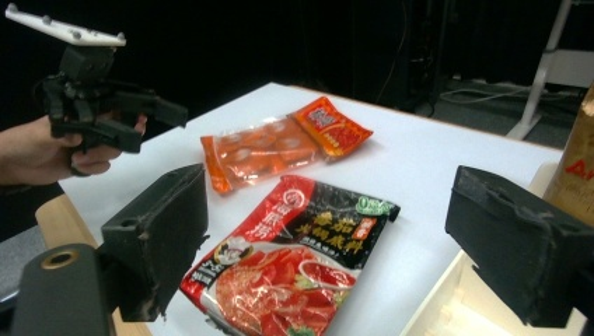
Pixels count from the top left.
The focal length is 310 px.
### how far apart point (349, 301) and point (315, 244)
(in metres)
Roughly 0.061 meters.

### Work out how far point (199, 102) is from the camera's viewpoint. (in metres)
Approximately 1.317 meters.

### Depth estimate for point (97, 226), please. (in metres)
Roughly 0.411 meters.

### Less than 0.05 meters between the lens and point (500, 244)?
No.

